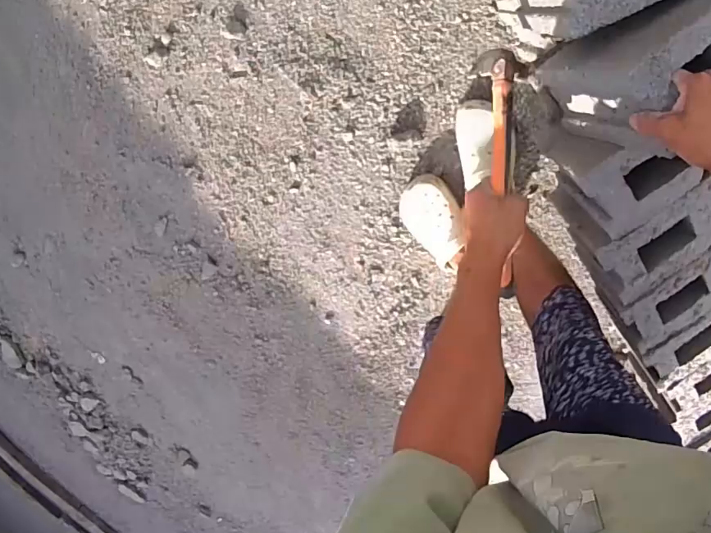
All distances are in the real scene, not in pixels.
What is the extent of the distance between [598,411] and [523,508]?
25.4 centimetres

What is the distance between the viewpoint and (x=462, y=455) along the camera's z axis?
1.245 feet

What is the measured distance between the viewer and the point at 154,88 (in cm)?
92.5

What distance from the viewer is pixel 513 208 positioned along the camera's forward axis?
51.9cm

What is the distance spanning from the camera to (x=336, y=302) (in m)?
1.133

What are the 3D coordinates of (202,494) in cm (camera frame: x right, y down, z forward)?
(-54.8, 74.6, 151.9)

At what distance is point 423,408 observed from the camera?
404 mm

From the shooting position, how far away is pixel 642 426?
509 mm

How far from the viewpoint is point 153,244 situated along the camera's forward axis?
109.0 cm

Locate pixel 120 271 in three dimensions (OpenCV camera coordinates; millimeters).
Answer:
(-578, 14, 1132)

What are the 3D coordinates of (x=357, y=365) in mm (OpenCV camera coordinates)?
(1, 238, 1214)

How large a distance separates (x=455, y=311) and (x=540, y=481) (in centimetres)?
20.7

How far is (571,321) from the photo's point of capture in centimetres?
60.9

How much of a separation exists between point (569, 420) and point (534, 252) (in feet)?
0.901

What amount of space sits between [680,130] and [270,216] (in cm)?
83.2

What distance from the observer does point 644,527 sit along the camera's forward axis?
212 millimetres
